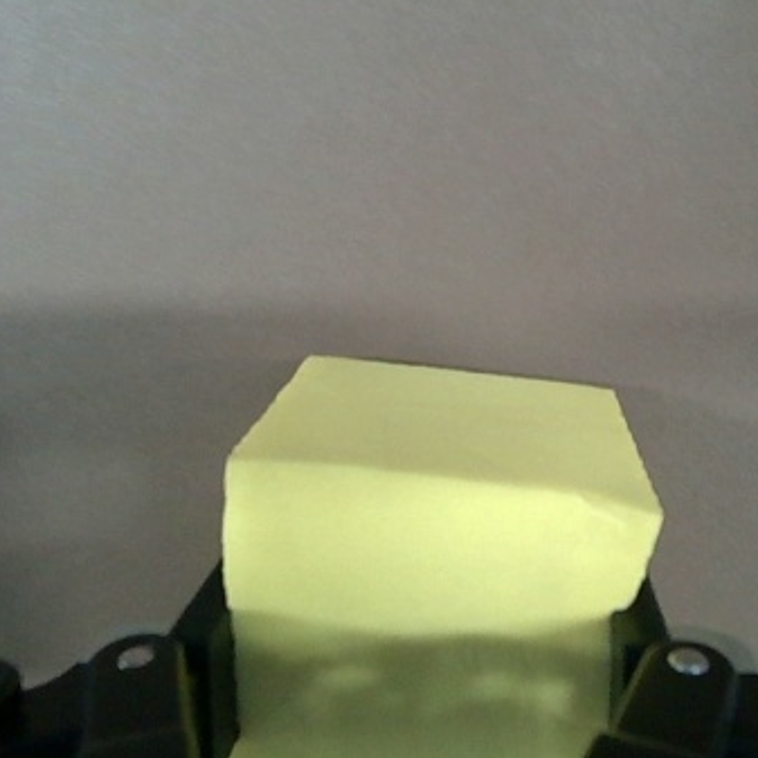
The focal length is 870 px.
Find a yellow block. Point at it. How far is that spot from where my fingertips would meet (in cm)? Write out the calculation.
Where the fingertips would meet: at (435, 604), depth ≈ 16.4 cm
Yellow block: at (441, 534), depth ≈ 12.3 cm
Forward = object depth - fingertip depth = 12.3 - 16.4 = -4.1 cm
Right of the fingertips ≈ 0.3 cm
Down from the fingertips ≈ -2.6 cm
Straight-line distance = √(forward² + right² + down²) = √((-4.1)² + 0.3² + (-2.6)²) = 4.9 cm
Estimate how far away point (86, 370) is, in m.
0.185
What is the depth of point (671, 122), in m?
0.185
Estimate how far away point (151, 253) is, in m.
0.183
